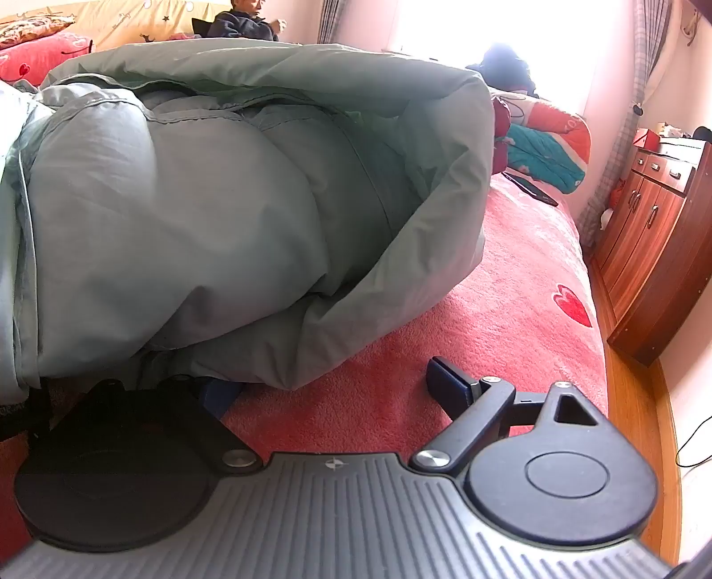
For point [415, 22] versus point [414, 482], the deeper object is point [415, 22].
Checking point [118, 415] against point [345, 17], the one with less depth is point [118, 415].
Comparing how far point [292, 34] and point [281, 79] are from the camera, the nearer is point [281, 79].
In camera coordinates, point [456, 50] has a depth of 1.75m.
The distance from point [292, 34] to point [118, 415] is 2.73m.
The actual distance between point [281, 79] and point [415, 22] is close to 2.56m.
